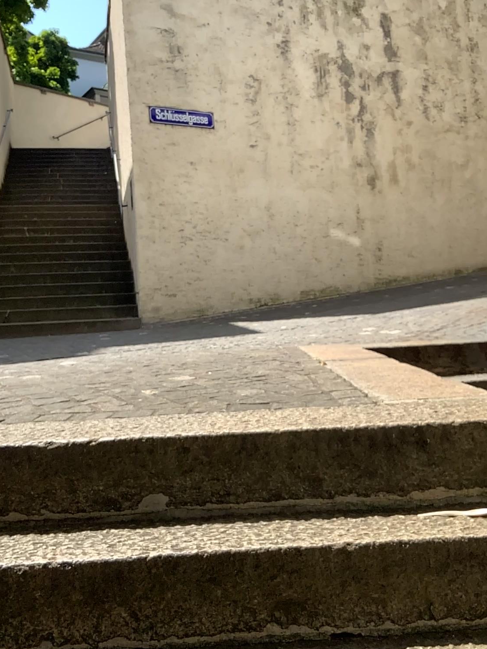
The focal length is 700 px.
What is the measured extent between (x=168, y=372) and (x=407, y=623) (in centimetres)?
151

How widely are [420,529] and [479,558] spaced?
0.12 m

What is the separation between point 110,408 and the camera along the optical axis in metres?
2.03

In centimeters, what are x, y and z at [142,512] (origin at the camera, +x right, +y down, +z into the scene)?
(-23, 44, 162)

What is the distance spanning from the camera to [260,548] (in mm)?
1371

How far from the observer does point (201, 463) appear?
161 cm

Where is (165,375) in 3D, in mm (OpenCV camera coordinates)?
(-289, 190, 2614)

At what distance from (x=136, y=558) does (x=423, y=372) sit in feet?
4.01

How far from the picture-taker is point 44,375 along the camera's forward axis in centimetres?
269

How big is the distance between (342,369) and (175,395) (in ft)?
2.02

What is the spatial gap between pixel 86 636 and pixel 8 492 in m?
0.42

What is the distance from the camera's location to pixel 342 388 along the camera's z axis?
2147 millimetres

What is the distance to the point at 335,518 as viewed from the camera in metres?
1.52

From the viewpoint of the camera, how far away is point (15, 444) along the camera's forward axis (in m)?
1.62

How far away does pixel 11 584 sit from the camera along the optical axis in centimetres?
136

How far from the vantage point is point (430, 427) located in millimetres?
1604

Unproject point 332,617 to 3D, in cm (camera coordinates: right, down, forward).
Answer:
(17, 58, 137)
